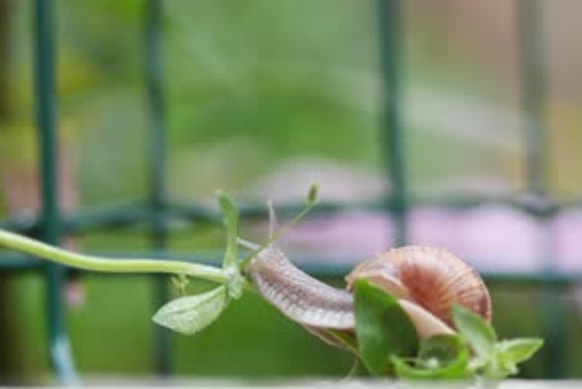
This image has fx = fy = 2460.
need width of the green leaf at pixel column 381, row 328
Measure in millimeters. Format: JSON
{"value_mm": 14}
